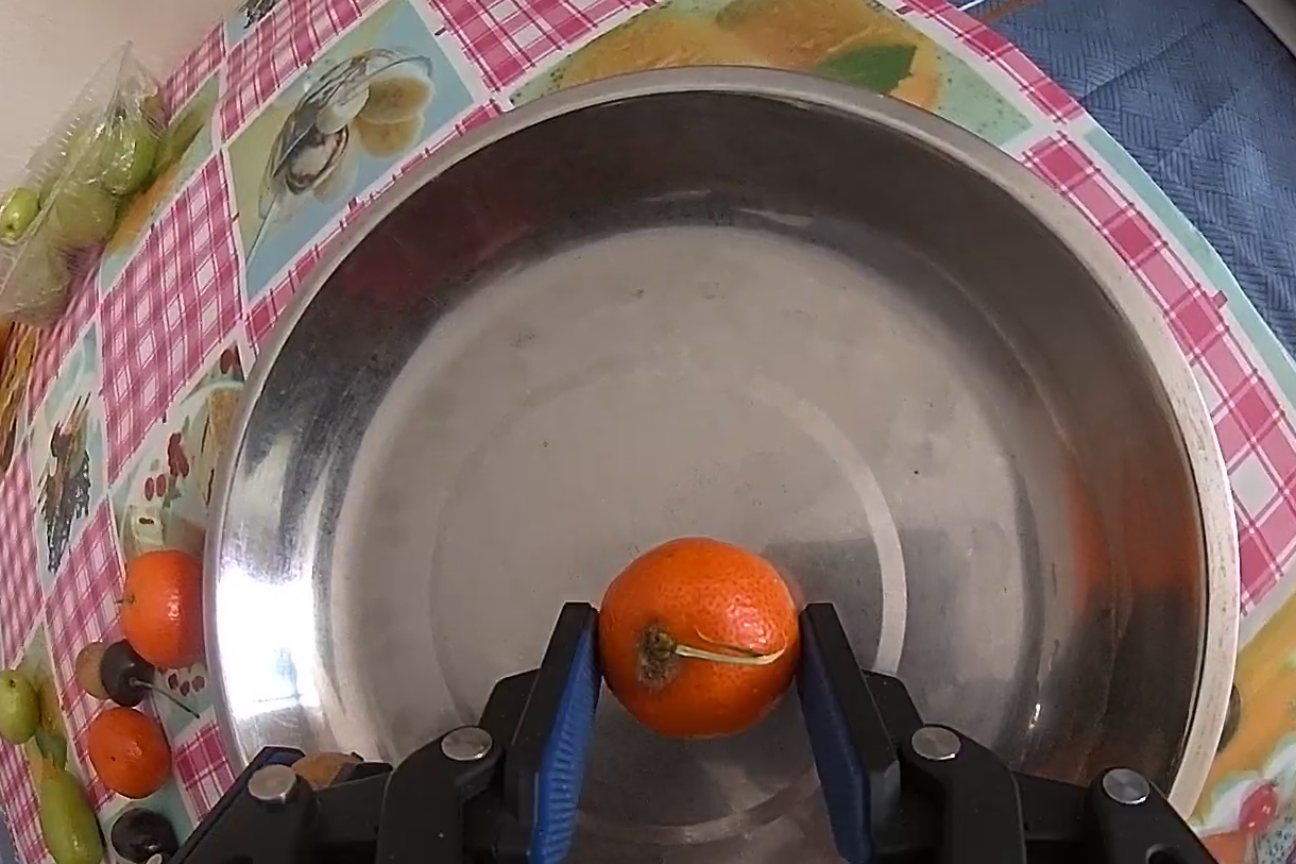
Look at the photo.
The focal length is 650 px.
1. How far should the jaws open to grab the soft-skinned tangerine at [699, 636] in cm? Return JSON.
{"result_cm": 3.4}
